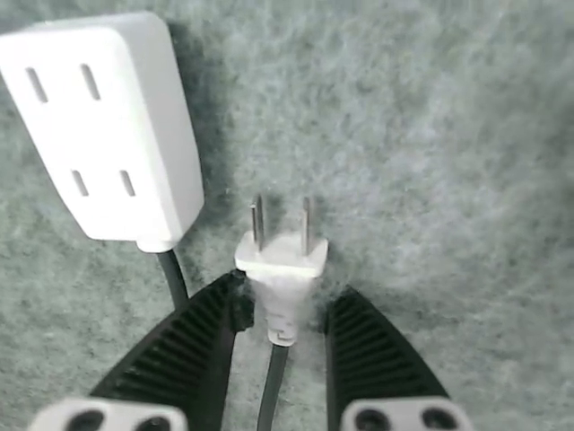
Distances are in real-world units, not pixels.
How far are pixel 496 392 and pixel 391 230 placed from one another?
0.227 feet

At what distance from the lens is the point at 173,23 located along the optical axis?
90mm

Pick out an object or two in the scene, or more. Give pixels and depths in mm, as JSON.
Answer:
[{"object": "white outlet block", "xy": [108, 127], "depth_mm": 83}, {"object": "two-prong plug", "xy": [279, 256], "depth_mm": 106}]

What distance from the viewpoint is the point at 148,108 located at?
0.081 meters

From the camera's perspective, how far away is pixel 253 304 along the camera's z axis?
0.118 meters

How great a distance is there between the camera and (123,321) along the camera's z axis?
14.1 cm

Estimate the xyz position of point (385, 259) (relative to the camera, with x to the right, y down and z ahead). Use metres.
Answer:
(0.025, 0.012, 0.111)

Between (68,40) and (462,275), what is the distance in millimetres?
105

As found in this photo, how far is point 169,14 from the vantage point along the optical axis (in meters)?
0.089

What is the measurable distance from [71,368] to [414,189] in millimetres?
148

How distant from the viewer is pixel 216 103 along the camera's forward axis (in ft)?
0.319

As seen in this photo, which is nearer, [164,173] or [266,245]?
[164,173]

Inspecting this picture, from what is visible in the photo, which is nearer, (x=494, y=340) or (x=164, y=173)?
(x=164, y=173)

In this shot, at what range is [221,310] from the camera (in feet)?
0.345

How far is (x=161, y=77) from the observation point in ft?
0.280

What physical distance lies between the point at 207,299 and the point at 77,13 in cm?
7.5

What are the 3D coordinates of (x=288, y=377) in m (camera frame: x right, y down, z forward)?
(-0.002, 0.056, 0.141)
